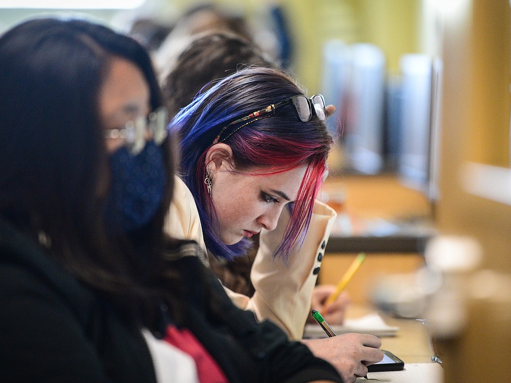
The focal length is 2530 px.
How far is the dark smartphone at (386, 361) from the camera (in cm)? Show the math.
Opposite edges: (367, 366), (404, 365)
Real size across the line of sight ≈ 6.0 cm
Apparent size = √((404 - 367)² + (366 - 365)²) = 37 px
Depth = focal length · real size / apparent size = 2530 · 6.0 / 37 = 410.3 cm
